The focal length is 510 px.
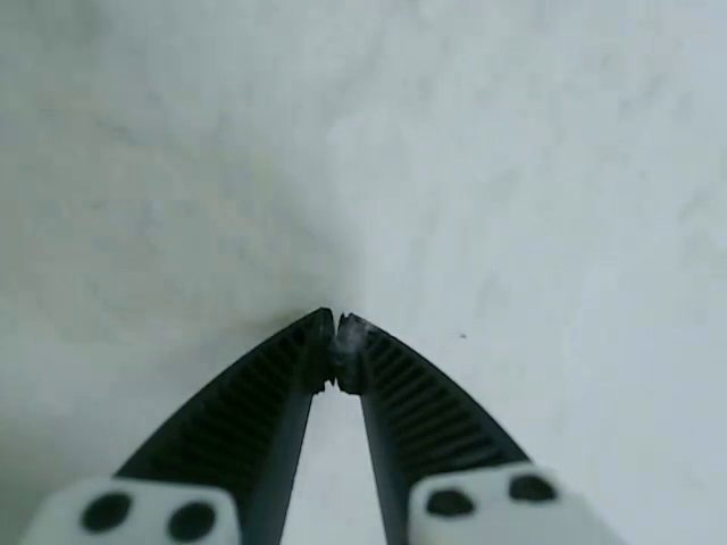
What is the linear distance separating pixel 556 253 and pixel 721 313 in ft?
0.20

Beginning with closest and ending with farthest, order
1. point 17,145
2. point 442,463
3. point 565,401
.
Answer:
point 442,463
point 17,145
point 565,401

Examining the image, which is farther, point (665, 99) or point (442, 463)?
point (665, 99)

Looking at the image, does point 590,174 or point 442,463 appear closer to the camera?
point 442,463

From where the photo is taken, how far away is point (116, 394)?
132 mm

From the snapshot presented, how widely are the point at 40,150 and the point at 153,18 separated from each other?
3.9 centimetres

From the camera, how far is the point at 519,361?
0.490ft

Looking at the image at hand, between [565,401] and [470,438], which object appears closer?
[470,438]

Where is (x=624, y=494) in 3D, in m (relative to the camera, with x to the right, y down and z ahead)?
(0.086, 0.074, 0.167)

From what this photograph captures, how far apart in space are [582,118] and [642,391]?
0.280 feet

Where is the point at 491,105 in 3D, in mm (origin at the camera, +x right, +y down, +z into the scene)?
(34, -41, 131)

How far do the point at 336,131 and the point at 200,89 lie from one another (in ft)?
0.11

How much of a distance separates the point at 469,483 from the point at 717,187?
122mm

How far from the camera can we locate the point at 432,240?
0.14 meters

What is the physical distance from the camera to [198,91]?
120 millimetres

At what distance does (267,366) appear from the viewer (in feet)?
0.36

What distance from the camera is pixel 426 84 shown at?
0.419 ft

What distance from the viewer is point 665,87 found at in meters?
0.14

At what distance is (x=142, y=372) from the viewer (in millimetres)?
132

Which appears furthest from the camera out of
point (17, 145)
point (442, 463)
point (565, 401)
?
point (565, 401)

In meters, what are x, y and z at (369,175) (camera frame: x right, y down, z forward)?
(0.003, -0.023, 0.130)

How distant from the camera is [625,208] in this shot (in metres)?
0.14

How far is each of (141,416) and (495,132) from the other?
0.12 m
